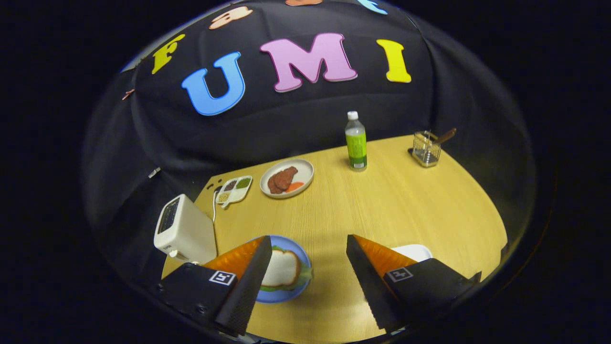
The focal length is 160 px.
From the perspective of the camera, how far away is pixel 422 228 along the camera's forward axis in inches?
10.43

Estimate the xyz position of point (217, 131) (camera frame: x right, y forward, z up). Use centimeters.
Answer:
(-44.9, 63.4, 26.1)

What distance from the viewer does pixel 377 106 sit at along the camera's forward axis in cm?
57.2

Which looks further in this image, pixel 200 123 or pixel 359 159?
pixel 200 123

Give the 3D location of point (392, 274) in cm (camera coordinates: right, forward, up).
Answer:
(4.8, 6.5, -6.5)

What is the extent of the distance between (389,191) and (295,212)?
0.880 ft

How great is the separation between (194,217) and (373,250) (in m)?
0.450

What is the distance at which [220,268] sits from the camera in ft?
0.254

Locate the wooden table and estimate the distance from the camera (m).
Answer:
(405,205), 0.334 m

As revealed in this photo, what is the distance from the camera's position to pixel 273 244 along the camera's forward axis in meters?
0.332

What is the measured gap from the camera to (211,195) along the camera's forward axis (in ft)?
2.081

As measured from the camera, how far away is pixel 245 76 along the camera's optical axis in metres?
0.464

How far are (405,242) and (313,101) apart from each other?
0.624 metres

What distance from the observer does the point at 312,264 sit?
284 mm

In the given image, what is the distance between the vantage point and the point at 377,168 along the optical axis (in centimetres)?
48.3

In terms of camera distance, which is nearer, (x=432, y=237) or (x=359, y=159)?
(x=432, y=237)

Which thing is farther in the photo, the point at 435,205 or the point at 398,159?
the point at 398,159

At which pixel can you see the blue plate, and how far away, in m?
[292,294], 0.218 m

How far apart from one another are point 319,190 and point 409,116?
2.013 ft
